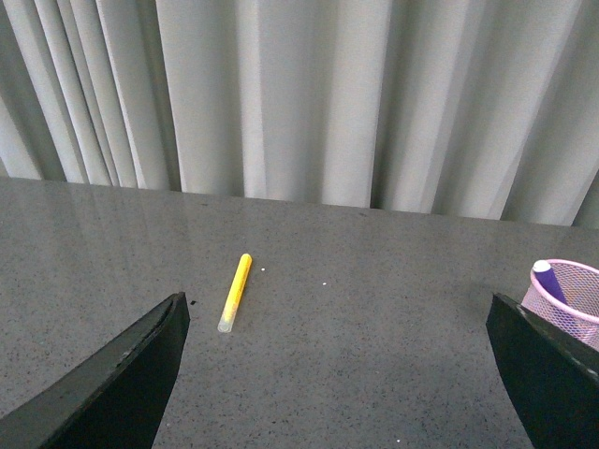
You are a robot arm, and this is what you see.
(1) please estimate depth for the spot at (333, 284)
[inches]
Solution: 19.4 inches.
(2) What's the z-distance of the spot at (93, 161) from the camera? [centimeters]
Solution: 67.6 centimeters.
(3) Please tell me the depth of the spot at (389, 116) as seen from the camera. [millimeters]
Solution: 630 millimeters.
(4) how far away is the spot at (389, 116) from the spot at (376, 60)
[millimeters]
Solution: 111 millimeters.
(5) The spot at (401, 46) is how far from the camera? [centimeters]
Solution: 57.1 centimeters.
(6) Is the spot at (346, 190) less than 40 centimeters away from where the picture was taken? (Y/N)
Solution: N.
